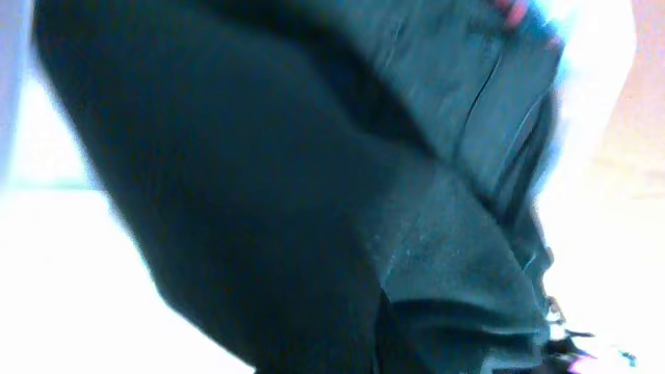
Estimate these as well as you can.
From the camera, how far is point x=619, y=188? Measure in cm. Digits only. 73.6
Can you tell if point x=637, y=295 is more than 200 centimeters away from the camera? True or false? False
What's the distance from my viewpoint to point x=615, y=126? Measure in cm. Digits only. 72.9
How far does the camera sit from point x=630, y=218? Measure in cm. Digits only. 73.0
